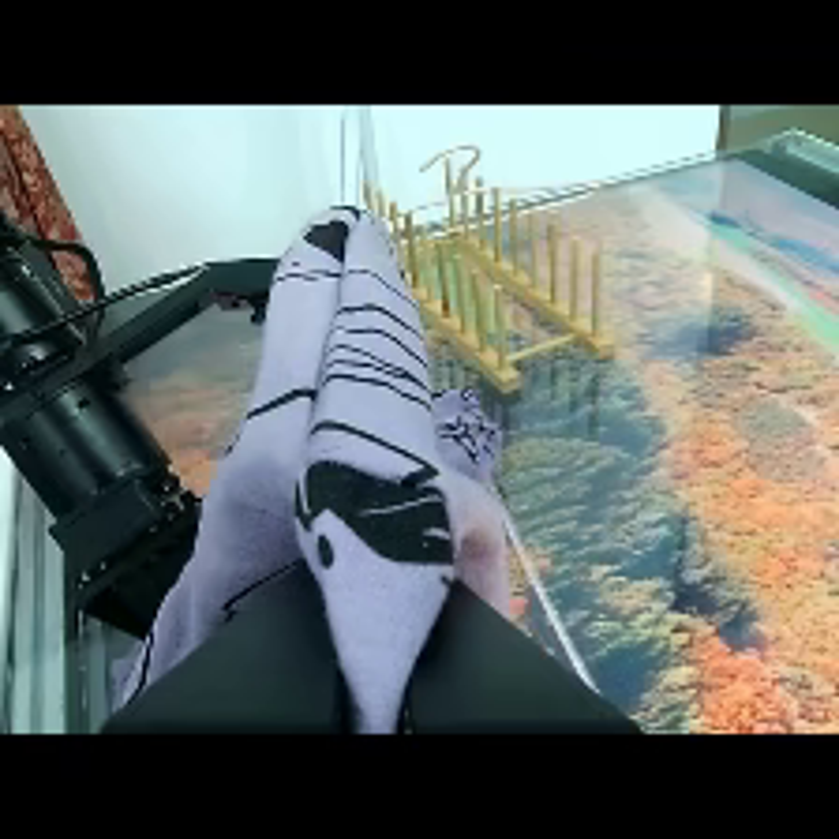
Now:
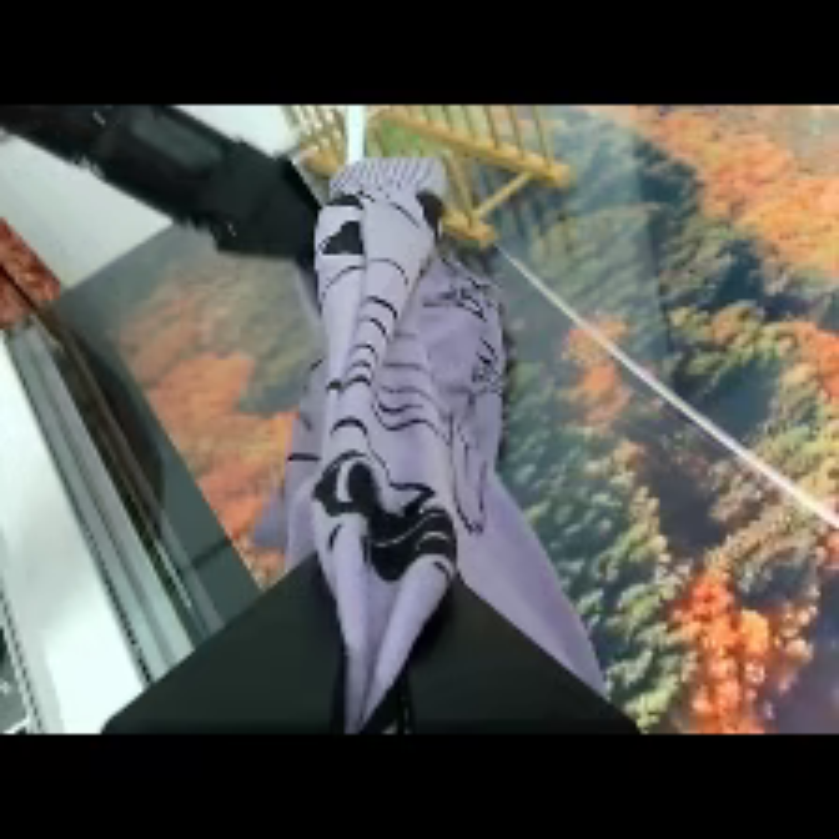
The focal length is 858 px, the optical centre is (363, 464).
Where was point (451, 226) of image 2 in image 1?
[481, 360]
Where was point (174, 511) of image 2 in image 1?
hidden
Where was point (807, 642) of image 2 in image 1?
out of view
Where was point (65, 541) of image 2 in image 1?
out of view
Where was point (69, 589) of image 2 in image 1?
out of view
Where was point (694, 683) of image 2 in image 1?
out of view
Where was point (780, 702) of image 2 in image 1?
out of view
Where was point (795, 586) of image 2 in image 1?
out of view
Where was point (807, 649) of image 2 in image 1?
out of view
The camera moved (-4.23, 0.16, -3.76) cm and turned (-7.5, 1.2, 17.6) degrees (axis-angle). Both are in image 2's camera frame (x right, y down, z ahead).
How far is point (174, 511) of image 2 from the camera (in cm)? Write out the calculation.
Same point in image 1: hidden, so can't triangulate
Depth by eye: about 76.3 cm
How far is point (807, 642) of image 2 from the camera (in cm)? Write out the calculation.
Same point in image 1: out of view, so can't triangulate
Depth by eye: about 49.0 cm
